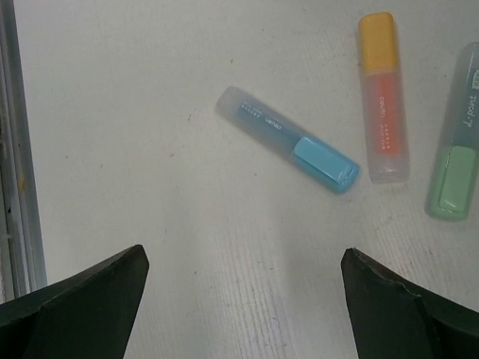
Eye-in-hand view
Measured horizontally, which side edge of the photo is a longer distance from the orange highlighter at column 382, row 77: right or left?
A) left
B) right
A) left
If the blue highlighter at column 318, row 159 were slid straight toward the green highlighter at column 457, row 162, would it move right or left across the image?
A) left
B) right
B) right
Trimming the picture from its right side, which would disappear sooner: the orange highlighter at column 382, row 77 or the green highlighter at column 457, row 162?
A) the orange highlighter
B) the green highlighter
B) the green highlighter
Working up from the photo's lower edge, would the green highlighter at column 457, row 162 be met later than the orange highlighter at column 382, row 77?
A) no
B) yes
A) no
